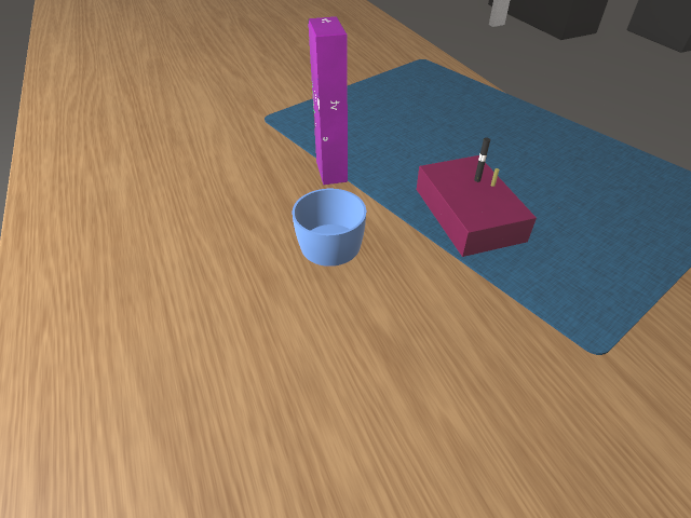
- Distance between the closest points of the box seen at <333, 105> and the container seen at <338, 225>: 6.1 cm
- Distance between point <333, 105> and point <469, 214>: 17.1 cm
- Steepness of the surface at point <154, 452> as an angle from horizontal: 0 deg
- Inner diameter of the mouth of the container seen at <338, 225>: 6.4 cm
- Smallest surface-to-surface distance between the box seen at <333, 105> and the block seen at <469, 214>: 7.8 cm
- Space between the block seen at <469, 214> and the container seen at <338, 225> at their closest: 8.1 cm
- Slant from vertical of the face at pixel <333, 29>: 89 deg
